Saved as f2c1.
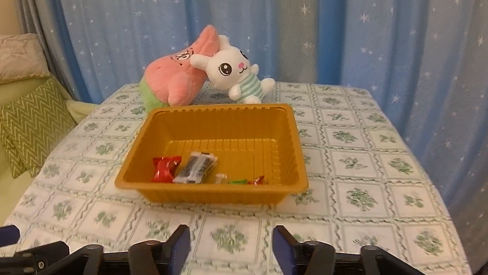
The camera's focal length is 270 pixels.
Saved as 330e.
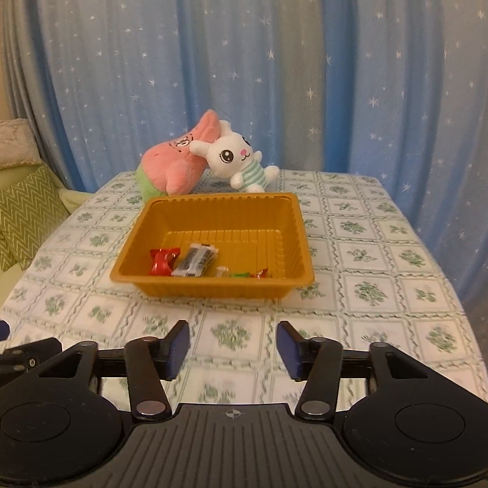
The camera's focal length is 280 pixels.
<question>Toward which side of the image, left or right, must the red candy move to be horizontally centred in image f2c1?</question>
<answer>right</answer>
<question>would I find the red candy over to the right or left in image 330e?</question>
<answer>left</answer>
